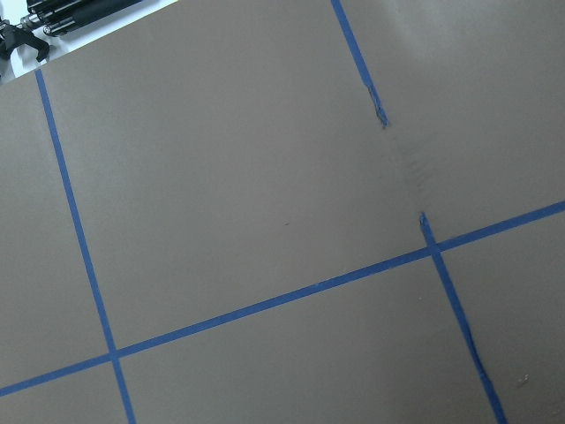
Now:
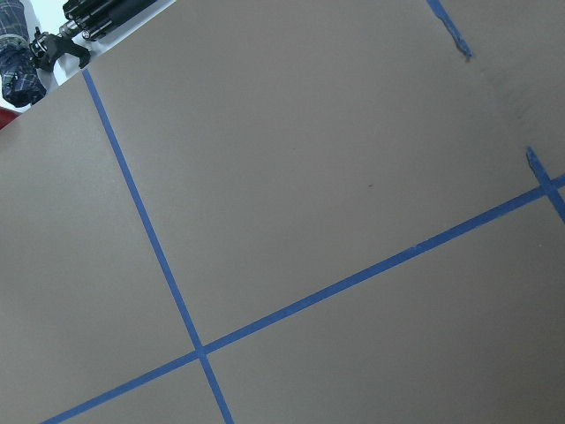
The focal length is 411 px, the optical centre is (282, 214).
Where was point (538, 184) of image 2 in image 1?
[425, 245]
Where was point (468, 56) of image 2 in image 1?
[384, 125]
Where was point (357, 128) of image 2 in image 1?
[282, 171]
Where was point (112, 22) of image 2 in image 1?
[75, 22]
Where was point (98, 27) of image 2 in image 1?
[60, 25]
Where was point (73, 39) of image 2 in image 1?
[34, 32]
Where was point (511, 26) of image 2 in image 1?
[424, 104]
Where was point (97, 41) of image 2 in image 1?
[58, 37]
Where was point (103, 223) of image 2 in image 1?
[37, 221]
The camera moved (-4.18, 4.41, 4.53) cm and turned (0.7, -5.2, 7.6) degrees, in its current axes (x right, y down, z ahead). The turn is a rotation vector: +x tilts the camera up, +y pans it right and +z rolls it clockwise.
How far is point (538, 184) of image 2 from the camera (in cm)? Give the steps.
In image 1: (425, 245)
Lens distortion: small
With the camera's turn undone = (425, 245) rotated by (-0.7, 5.2, -7.6) degrees = (472, 229)
Disparity in x = 472 - 538 = -66 px
Pixels from centre = 472 - 282 = 190 px
Depth = (focal length * move right - pixels from centre * move ahead) / disparity = (411 * (-4.18) - 190 * 4.53) / (-66) = (-1717.98 - 860.7) / (-66) = -2578.68 / (-66) = 39.1 cm
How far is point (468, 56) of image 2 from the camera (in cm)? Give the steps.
In image 1: (384, 125)
Lens distortion: small
With the camera's turn undone = (384, 125) rotated by (-0.7, 5.2, -7.6) degrees = (411, 113)
Disparity in x = 411 - 468 = -57 px
Pixels from centre = 411 - 282 = 129 px
Depth = (focal length * move right - pixels from centre * move ahead) / disparity = (411 * (-4.18) - 129 * 4.53) / (-57) = (-1717.98 - 584.37) / (-57) = -2302.35 / (-57) = 40.4 cm
